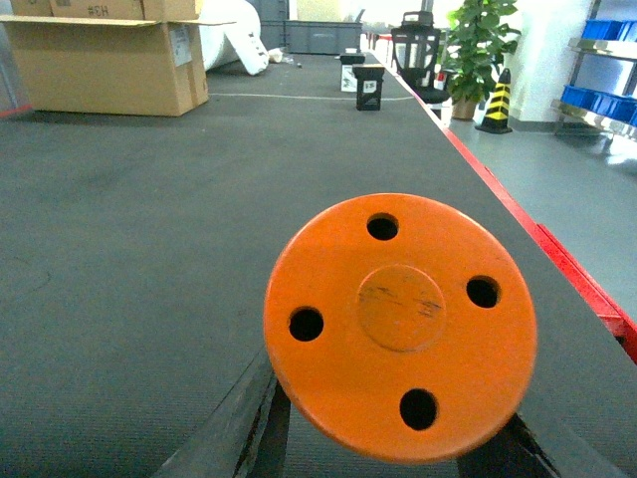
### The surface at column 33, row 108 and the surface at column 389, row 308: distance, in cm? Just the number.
147.7

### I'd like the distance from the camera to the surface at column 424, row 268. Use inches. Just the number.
2.7

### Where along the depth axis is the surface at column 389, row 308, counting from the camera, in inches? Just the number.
2.6

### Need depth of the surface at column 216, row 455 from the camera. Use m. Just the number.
0.062

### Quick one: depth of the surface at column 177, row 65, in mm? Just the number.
1120

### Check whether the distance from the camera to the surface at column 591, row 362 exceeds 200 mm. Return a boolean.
True

